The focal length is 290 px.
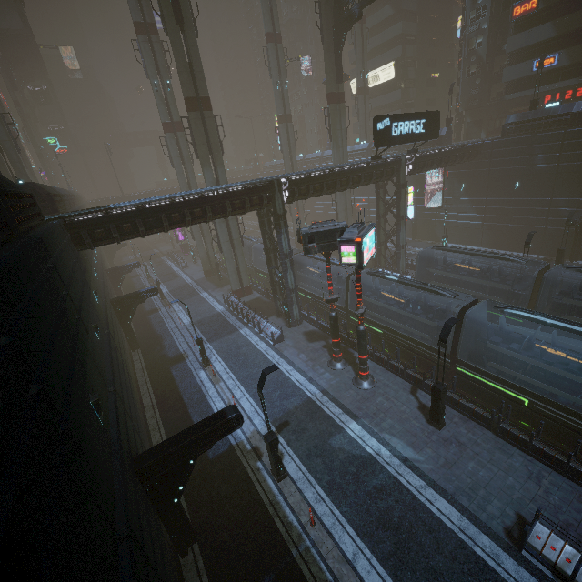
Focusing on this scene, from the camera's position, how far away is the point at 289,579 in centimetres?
987

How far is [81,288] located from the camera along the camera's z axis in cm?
1297

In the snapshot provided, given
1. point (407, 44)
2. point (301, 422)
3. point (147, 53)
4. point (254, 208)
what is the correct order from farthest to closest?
1. point (407, 44)
2. point (147, 53)
3. point (254, 208)
4. point (301, 422)

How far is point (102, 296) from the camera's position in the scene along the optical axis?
21.7m

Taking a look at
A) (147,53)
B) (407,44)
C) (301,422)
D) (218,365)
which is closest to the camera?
(301,422)

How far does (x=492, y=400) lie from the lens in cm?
1480

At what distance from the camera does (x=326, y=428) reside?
15.2 metres

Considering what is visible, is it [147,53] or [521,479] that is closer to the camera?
[521,479]

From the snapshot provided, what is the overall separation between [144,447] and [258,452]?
5251 millimetres

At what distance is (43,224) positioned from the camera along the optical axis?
12359mm

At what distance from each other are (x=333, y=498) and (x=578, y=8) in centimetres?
4988

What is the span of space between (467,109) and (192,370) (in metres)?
50.0

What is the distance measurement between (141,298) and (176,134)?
70.3 ft

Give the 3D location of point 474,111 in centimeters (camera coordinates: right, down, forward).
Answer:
(2678, -2625, 4253)

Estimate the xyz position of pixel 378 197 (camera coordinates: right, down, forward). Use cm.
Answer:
(903, -959, 2994)

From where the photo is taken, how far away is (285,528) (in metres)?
11.3

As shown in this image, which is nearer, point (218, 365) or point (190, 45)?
point (218, 365)

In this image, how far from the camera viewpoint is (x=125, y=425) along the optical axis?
10.7m

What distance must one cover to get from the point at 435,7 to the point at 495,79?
21.2m

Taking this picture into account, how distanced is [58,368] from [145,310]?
29.9 m

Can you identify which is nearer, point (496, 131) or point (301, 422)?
point (301, 422)

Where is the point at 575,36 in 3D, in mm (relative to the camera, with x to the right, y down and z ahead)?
(29877, -26722, 30594)

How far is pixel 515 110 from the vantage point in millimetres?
38594
